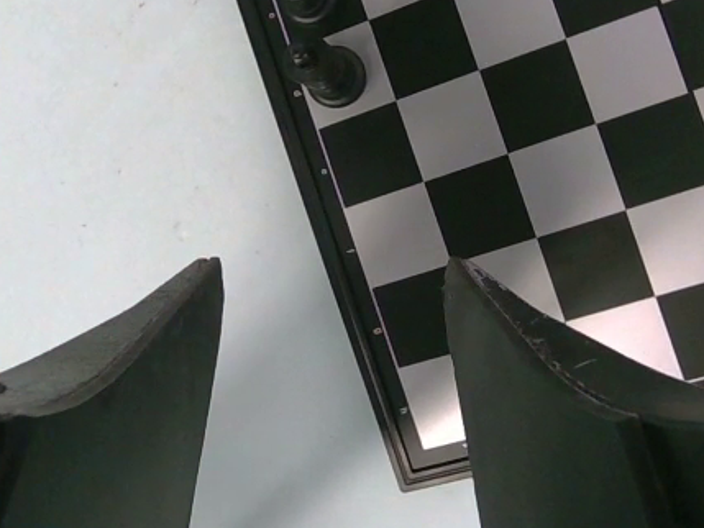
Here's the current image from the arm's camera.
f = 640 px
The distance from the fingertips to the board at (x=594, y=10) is 168 mm.
